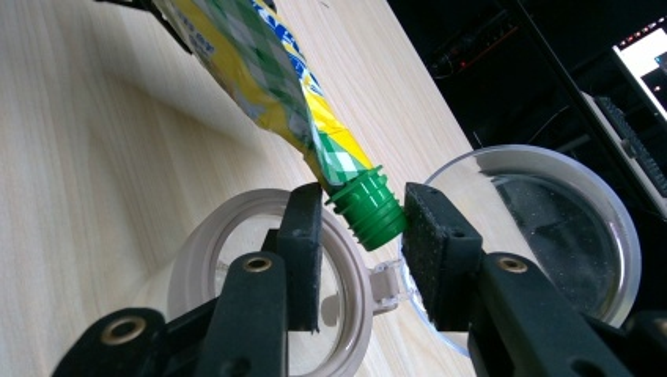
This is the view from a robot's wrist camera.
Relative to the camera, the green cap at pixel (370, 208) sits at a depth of 105 mm.
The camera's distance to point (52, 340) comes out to 149 mm.
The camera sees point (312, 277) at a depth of 76 mm.
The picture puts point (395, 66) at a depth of 524 mm.
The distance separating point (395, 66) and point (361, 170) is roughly 460 mm.
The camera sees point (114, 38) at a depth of 237 mm.
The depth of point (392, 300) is 155 mm.
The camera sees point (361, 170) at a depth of 110 mm.
